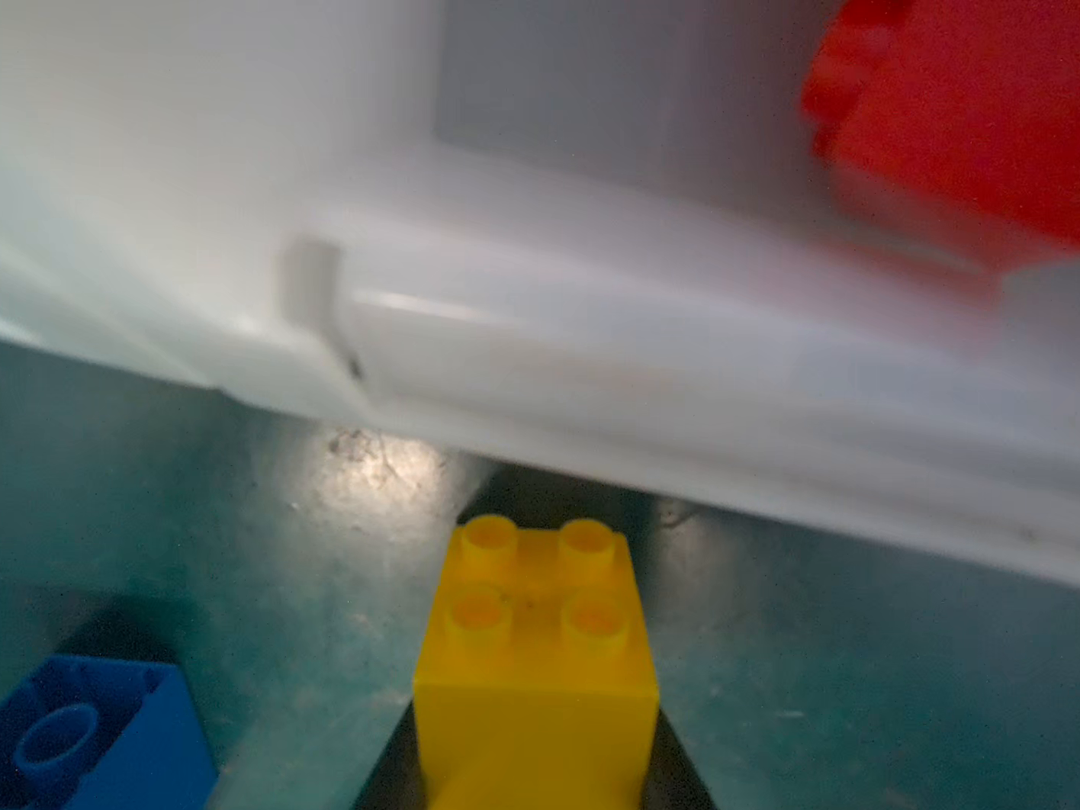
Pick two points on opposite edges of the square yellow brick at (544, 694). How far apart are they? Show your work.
Real span ≈ 3.2 cm
Opposite edges: (413, 684), (657, 704)
Span in the image = √((657 - 413)² + (704 - 684)²) = 245 px
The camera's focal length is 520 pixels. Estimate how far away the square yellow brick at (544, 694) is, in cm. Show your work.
Depth = focal length · real span / span in the image = 520 · 3.2 / 245 = 6.8 cm
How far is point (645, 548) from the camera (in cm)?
9.6
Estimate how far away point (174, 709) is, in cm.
11.1
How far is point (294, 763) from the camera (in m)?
0.13
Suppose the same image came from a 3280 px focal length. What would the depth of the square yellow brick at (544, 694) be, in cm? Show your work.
Depth = focal length · real span / span in the image = 3280 · 3.2 / 245 = 42.8 cm
